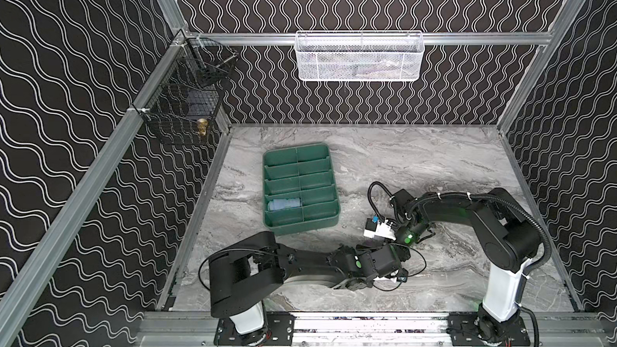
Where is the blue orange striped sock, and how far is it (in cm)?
(281, 203), 94.7 cm
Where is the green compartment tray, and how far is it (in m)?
(305, 172), 1.024 m
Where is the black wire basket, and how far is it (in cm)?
(185, 101), 93.9 cm
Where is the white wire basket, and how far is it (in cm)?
(365, 56), 104.0 cm
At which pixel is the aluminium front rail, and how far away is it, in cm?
(333, 333), 76.7 cm
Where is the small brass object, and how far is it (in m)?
(201, 123), 0.831 m
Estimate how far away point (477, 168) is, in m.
1.10
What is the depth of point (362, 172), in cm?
108.1
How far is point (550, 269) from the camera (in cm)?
86.7
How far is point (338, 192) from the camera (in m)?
1.02
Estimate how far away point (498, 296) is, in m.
0.61
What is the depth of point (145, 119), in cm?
72.7
